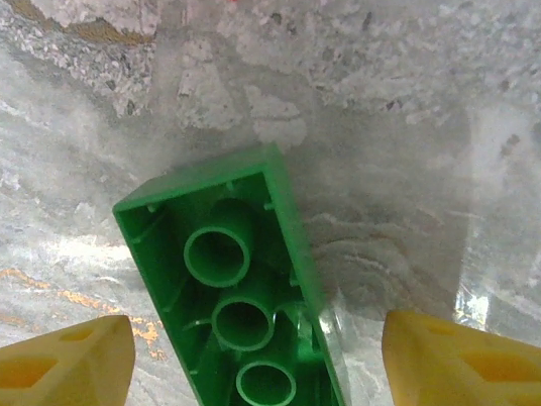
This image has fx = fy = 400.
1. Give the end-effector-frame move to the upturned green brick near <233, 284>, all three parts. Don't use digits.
left one centimetre, up two centimetres, back one centimetre
